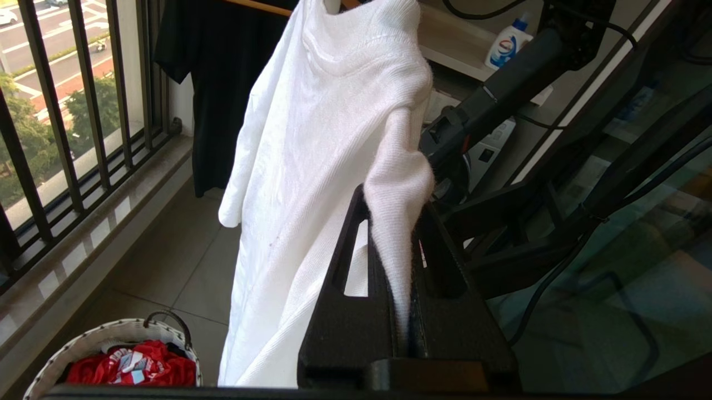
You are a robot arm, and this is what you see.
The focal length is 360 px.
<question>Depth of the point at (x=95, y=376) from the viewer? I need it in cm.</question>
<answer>approximately 85.8 cm</answer>
